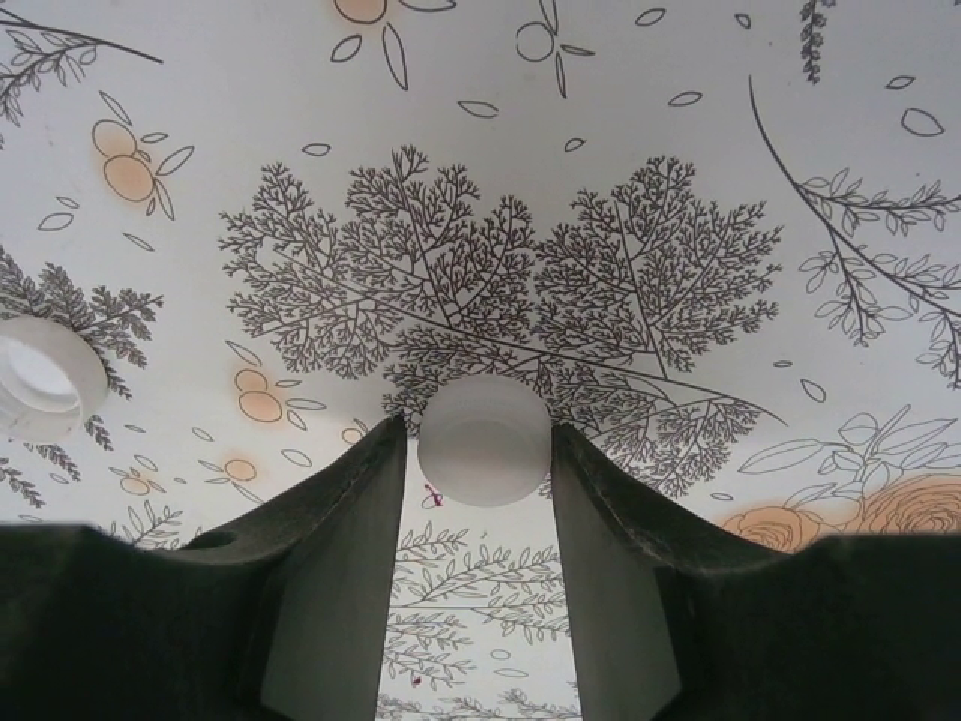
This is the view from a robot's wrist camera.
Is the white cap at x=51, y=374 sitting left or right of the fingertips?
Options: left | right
left
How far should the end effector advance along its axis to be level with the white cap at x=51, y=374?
0.9cm
